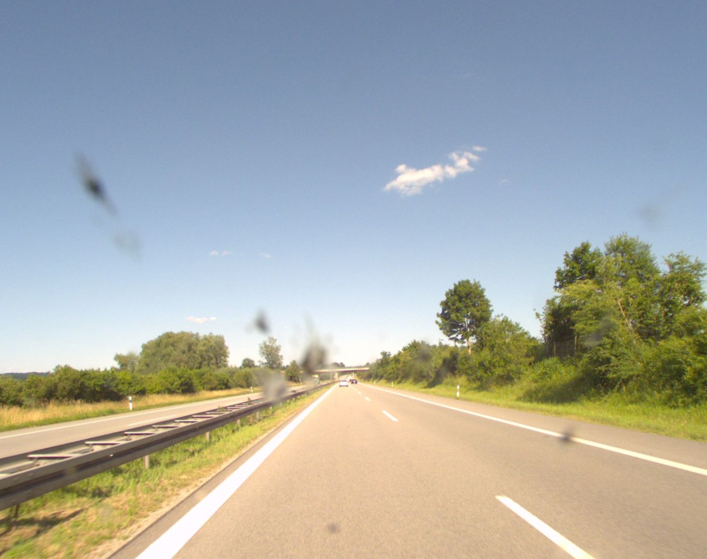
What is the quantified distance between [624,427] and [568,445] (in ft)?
17.0

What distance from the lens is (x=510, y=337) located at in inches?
1535

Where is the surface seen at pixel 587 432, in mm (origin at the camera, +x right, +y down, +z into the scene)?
(6169, 4008, 13191)

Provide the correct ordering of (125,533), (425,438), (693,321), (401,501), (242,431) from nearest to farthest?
(125,533), (401,501), (425,438), (242,431), (693,321)

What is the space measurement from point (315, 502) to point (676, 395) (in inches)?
687

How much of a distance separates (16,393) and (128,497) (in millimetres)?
39074

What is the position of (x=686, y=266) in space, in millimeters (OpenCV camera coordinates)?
(16822, -464, 26905)

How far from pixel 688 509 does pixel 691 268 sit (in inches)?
1018

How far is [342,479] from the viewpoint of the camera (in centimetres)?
729

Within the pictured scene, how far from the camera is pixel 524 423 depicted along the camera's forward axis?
53.0ft

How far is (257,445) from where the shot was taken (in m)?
11.3

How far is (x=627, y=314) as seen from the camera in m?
25.0

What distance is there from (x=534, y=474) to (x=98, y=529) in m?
6.14

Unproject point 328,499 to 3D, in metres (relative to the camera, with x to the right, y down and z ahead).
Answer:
(-0.32, 2.70, 6.02)

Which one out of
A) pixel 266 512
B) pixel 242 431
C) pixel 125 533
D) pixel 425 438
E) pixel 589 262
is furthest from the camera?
pixel 589 262

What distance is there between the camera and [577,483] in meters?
6.85

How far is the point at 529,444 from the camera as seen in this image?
11.0 m

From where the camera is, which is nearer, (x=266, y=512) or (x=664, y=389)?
(x=266, y=512)

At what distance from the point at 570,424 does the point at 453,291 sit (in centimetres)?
3956

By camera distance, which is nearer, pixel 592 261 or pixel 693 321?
pixel 693 321

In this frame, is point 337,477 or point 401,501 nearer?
point 401,501

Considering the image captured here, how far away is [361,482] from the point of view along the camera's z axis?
7082mm

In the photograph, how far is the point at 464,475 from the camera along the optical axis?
24.7 ft
